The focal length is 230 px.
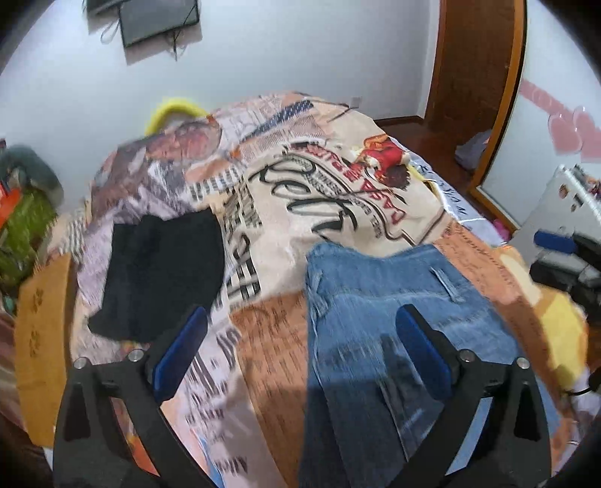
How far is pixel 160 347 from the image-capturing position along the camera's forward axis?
0.227ft

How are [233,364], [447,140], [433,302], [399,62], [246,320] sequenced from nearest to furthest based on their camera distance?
[433,302] < [233,364] < [246,320] < [399,62] < [447,140]

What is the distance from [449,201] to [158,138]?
72.7 centimetres

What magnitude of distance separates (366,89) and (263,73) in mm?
830

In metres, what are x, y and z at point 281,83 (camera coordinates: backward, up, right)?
(-1.169, 0.974, -0.120)

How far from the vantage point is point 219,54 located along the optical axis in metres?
0.87

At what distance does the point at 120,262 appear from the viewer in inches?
12.47

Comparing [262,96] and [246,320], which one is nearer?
[246,320]

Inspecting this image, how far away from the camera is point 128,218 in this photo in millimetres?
389

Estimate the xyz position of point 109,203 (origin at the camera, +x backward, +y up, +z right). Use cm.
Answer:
(-39.0, 9.0, -44.5)

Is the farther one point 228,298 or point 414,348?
point 228,298

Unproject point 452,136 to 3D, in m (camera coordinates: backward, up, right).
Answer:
(-1.562, 0.942, 1.337)

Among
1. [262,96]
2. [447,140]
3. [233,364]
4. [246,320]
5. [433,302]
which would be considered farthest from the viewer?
[447,140]

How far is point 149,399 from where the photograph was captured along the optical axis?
0.04 m

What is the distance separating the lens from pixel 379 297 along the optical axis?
0.18 m

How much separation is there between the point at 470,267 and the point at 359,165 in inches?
10.82

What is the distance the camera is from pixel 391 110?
1.71m

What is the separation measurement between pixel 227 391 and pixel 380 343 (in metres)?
0.17

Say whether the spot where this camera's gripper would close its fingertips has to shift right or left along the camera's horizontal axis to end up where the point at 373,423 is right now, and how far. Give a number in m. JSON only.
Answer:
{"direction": "right", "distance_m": 0.044}

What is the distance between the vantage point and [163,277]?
0.33 meters

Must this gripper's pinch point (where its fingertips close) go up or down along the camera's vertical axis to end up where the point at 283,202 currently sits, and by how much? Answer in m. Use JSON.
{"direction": "up", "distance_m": 0.090}

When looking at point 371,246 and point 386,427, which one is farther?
point 371,246

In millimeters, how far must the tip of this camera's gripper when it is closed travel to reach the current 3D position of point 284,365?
95

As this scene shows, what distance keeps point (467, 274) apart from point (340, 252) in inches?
8.92

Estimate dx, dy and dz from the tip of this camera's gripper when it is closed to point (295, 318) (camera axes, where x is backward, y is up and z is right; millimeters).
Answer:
(-102, -45, -6)

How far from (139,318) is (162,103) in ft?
3.86

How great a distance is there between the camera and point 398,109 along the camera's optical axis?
1.72 m
